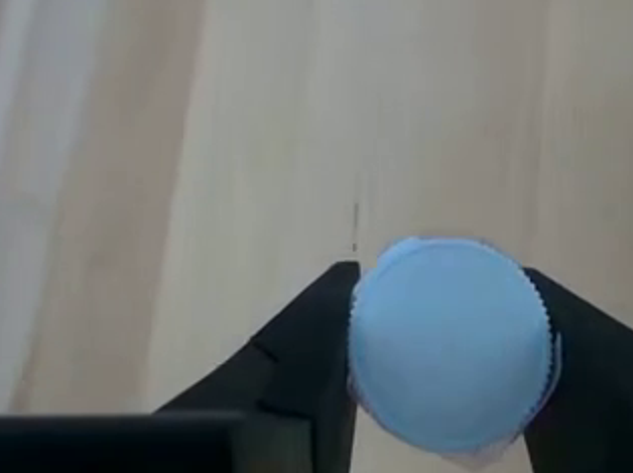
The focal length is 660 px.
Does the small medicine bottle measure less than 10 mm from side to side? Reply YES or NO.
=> NO
